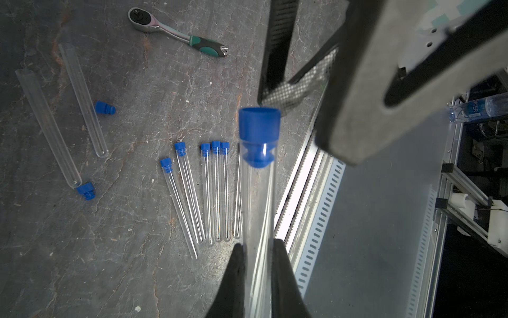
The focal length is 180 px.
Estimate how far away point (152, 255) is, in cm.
26.7
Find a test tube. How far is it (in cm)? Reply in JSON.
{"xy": [166, 162], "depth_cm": 27.1}
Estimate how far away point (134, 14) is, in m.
0.271
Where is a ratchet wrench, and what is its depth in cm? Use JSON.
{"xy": [141, 19], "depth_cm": 27.3}
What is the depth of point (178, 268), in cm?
27.9
